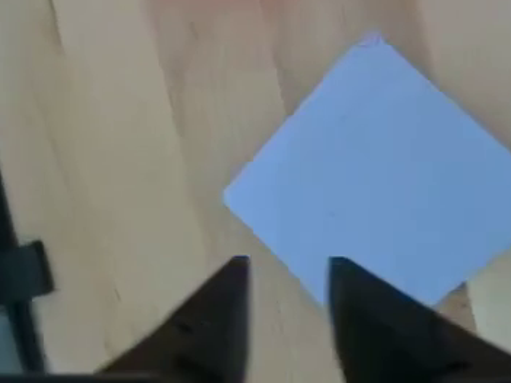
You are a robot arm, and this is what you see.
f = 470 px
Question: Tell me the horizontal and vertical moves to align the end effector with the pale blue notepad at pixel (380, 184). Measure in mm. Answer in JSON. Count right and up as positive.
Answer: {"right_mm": 33, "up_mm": 4}

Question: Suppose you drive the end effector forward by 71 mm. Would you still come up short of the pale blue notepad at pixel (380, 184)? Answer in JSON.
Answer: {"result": false}

